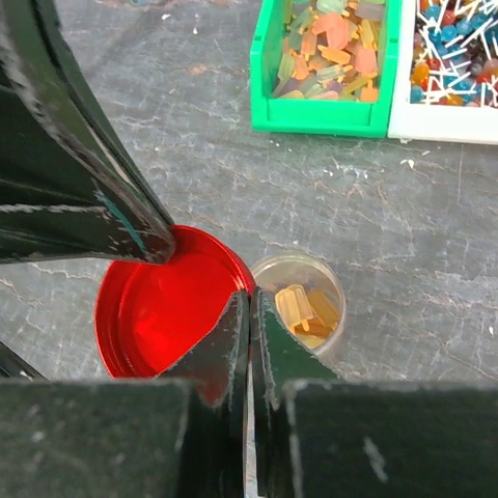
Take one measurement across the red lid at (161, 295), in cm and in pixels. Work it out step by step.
Real size ≈ 5.9 cm
Edge pixels: (100, 351), (221, 242)
Apparent size = √((221 - 100)² + (351 - 242)²) = 163 px
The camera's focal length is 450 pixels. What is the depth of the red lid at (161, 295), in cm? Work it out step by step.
Distance = focal length · real size / apparent size = 450 · 5.9 / 163 = 16.3 cm
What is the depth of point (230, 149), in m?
0.437
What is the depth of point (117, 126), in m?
0.468
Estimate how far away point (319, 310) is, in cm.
31.5
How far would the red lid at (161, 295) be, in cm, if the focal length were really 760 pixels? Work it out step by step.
Distance = focal length · real size / apparent size = 760 · 5.9 / 163 = 27.5 cm
